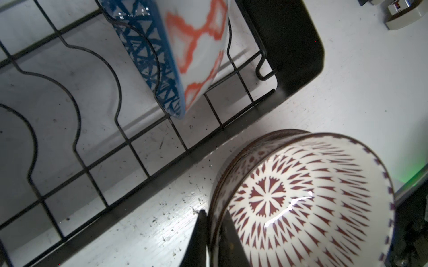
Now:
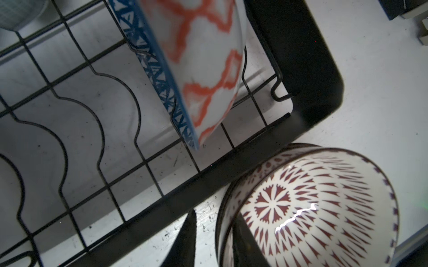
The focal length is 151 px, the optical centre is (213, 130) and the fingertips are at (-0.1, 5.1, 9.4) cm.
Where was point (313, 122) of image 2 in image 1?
[295, 88]
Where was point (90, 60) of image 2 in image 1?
[60, 31]
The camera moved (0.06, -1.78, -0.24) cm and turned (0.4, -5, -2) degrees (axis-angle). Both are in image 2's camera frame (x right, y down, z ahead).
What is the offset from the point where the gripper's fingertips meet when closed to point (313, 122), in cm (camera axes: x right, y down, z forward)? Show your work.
Same point in image 1: (295, 88)
Lens distortion: small
Corrected for the turn = (295, 88) rotated by (-0.4, 5, 2) degrees = (314, 90)
Shift in y = 90 - 122 = -32 px
Pixels from centre = 90 - 130 = -40 px
Depth = (focal length * move down - pixels from centre * move ahead) / shift = (151 * (-1.78) - (-40) * (-0.24)) / (-32) = (-268.78 - 9.6) / (-32) = -278.38 / (-32) = 8.7 cm
Right of the camera = (x - centre x) * depth / focal length = (313 - 213) * 8.7 / 151 = 5.8 cm
Down from the camera = (y - centre y) * depth / focal length = (122 - 130) * 8.7 / 151 = -0.5 cm
From the fingertips = (right, down, depth) - fingertips = (5.8, -0.5, 8.7) - (-0.1, 5.1, 9.4) = (5.9, -5.6, -0.7) cm
Between the fingers? no
